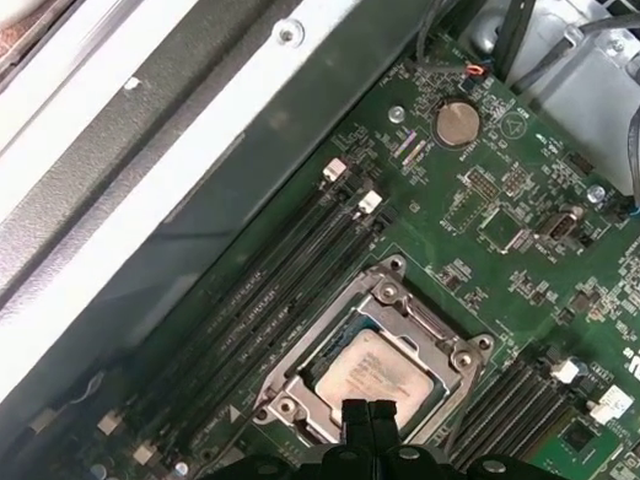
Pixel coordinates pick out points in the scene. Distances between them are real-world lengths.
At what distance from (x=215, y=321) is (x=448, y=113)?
0.143 m

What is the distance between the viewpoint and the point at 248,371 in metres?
0.228

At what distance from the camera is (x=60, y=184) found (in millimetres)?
77

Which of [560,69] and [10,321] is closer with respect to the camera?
[10,321]

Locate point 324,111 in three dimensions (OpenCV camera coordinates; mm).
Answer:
(2, -51, 191)

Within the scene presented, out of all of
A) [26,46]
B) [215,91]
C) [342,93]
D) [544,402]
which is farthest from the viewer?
[26,46]

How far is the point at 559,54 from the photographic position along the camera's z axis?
0.235 meters

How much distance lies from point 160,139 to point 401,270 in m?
0.163

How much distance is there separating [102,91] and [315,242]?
0.135 metres

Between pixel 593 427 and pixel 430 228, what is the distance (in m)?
0.111

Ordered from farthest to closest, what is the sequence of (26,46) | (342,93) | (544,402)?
(26,46) → (544,402) → (342,93)

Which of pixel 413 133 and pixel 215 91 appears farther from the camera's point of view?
pixel 413 133

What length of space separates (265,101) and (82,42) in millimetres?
219

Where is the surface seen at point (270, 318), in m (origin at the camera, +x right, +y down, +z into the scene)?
(-0.022, 0.036, 0.226)

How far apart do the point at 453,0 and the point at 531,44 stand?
4.7 centimetres

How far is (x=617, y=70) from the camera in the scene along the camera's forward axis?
235 millimetres

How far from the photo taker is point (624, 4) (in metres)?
0.215

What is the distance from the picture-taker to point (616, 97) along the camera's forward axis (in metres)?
0.235

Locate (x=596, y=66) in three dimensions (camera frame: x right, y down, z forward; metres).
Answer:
(0.138, -0.087, 0.235)

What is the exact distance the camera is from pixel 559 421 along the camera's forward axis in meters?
0.220

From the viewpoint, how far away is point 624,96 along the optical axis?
235mm

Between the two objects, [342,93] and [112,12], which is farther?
[112,12]

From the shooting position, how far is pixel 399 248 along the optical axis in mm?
226
